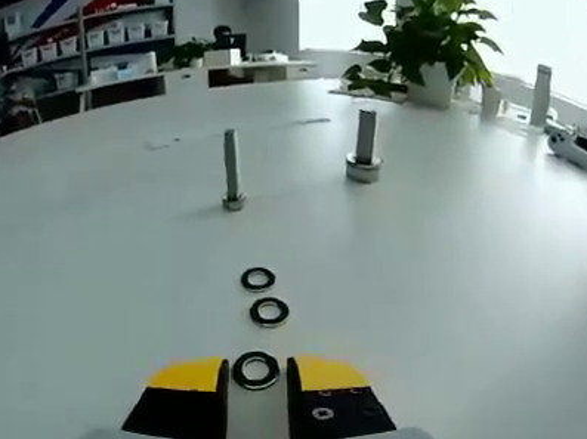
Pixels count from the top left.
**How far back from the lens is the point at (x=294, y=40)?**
Around 416.5 cm

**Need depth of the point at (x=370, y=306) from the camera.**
Around 14.9 cm

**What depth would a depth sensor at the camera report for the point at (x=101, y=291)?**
Around 14.5 cm

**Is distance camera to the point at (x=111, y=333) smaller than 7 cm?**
No

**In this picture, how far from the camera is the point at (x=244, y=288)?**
Around 15.7 cm

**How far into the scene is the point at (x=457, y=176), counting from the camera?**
Around 30.6 cm

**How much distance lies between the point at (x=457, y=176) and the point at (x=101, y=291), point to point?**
Around 34.0 cm

